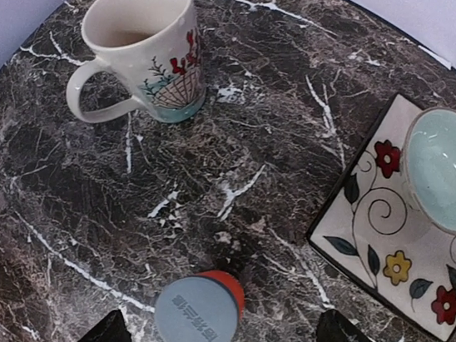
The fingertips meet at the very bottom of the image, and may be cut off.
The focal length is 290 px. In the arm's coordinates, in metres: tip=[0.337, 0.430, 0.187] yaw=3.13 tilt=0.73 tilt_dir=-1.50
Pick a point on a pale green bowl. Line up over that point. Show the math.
Pale green bowl: at (448, 159)
Going straight down, the gripper lands at: (232, 303)
Offset right in the image ≈ 0.219 m
Offset up in the image ≈ 0.109 m
Image right, in the arm's axes = (cos(yaw), sin(yaw)) = (cos(3.13), sin(3.13)) = (-1.000, 0.012)
Image up, in the arm's axes = (-sin(yaw), cos(yaw)) = (-0.012, -1.000)
Move = offset right · image right + offset up · image up = 0.219 · (-1.000, 0.012) + 0.109 · (-0.012, -1.000) = (-0.220, -0.106) m
New position = tip + move = (0.337, 0.430) + (-0.220, -0.106) = (0.117, 0.324) m
Length of the move = √((-0.220)² + (-0.106)²) = 0.244 m
Lined up before moving (within 0.02 m)? 0.244 ≥ 0.02, so no
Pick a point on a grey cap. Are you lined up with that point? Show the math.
Grey cap: at (195, 311)
Going straight down, the gripper lands at: (232, 303)
Offset right in the image ≈ -0.022 m
Offset up in the image ≈ -0.005 m
Image right, in the arm's axes = (cos(yaw), sin(yaw)) = (cos(3.13), sin(3.13)) = (-1.000, 0.012)
Image up, in the arm's axes = (-sin(yaw), cos(yaw)) = (-0.012, -1.000)
Move = offset right · image right + offset up · image up = -0.022 · (-1.000, 0.012) + (-0.005) · (-0.012, -1.000) = (0.022, 0.005) m
New position = tip + move = (0.337, 0.430) + (0.022, 0.005) = (0.359, 0.435) m
Length of the move = √(0.022² + 0.005²) = 0.023 m
Lined up (within 0.02 m)? 0.023 ≥ 0.02, so no
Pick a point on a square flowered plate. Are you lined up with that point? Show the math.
Square flowered plate: at (423, 271)
Going straight down, the gripper lands at: (232, 303)
Offset right in the image ≈ 0.193 m
Offset up in the image ≈ 0.000 m
Image right, in the arm's axes = (cos(yaw), sin(yaw)) = (cos(3.13), sin(3.13)) = (-1.000, 0.012)
Image up, in the arm's axes = (-sin(yaw), cos(yaw)) = (-0.012, -1.000)
Move = offset right · image right + offset up · image up = 0.193 · (-1.000, 0.012) + 0.000 · (-0.012, -1.000) = (-0.193, 0.002) m
New position = tip + move = (0.337, 0.430) + (-0.193, 0.002) = (0.144, 0.432) m
Length of the move = √((-0.193)² + 0.002²) = 0.193 m
Lined up (within 0.02 m)? 0.193 ≥ 0.02, so no
